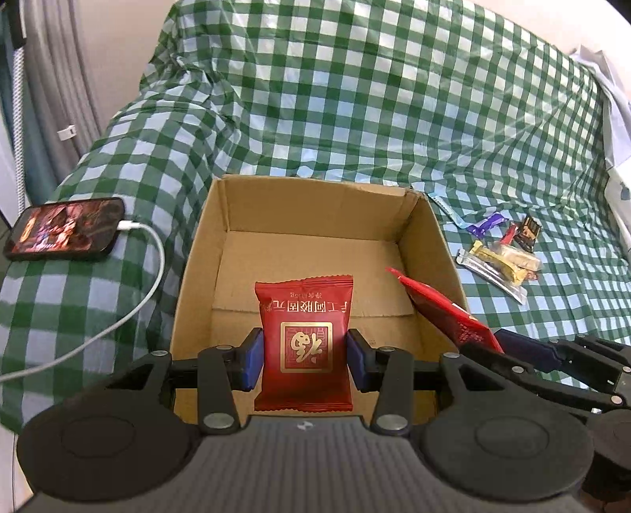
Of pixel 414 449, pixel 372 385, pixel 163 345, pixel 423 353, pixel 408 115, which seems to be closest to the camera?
pixel 414 449

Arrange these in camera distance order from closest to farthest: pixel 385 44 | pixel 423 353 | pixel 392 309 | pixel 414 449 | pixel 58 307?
pixel 414 449 → pixel 58 307 → pixel 423 353 → pixel 392 309 → pixel 385 44

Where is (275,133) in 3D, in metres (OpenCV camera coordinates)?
(-0.081, -0.255, 0.570)

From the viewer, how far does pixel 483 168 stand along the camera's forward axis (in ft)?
1.983

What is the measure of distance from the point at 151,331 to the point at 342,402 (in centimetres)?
22.7

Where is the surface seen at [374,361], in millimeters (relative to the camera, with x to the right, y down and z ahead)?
(22, 38, 101)

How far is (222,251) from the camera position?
15.30 inches

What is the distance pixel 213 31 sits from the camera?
42.7 cm

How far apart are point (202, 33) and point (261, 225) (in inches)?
16.80

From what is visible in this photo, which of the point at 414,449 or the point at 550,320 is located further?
the point at 550,320

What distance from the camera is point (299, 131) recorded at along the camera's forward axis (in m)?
0.574

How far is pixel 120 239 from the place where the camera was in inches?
9.85

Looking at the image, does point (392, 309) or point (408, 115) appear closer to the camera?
point (392, 309)

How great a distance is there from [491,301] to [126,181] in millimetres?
562

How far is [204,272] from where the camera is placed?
0.302 m

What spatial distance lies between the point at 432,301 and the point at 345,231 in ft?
0.864

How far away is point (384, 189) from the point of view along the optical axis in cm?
37.2

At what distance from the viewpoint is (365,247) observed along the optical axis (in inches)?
16.96

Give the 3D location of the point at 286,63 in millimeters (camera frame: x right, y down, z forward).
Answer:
(-55, -379, 488)

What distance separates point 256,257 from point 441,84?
1.725 ft

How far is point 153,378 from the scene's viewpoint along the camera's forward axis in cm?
7.2

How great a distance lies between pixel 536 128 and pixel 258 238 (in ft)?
2.431

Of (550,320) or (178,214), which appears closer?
(178,214)
